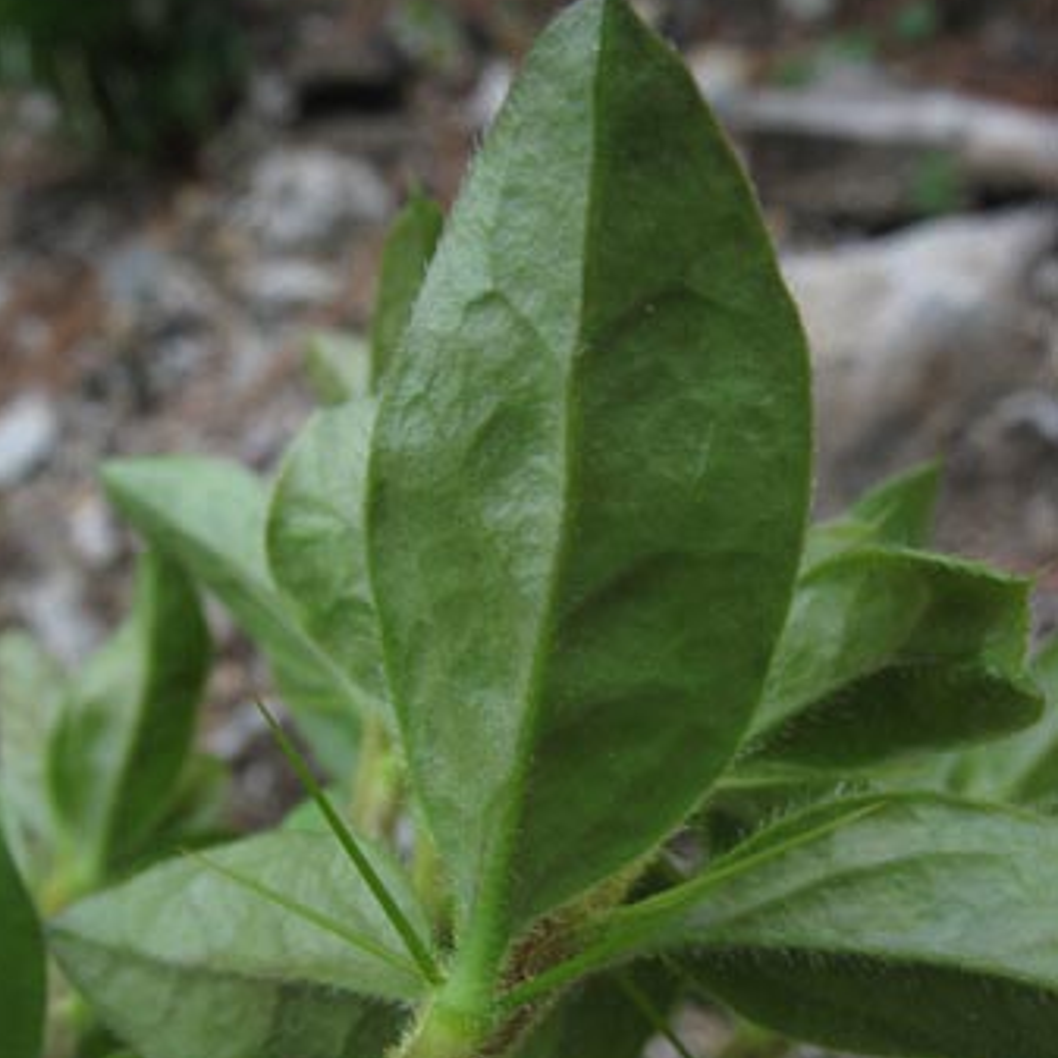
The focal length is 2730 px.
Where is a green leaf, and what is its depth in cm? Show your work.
Position in the image: (585, 478)
Endpoints: (538, 912), (632, 17)
Size in the image = sqrt((632 - 538)**2 + (912 - 17)**2) = 900 px
Actual size ~ 3.1 cm
Depth = focal length * actual size / size in the image = 2730 * 3.1 / 900 = 9.4 cm
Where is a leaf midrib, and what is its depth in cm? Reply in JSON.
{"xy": [554, 579], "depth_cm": 9.5}
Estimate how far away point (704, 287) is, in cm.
9.2
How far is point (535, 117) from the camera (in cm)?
9.2
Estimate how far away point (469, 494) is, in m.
0.097
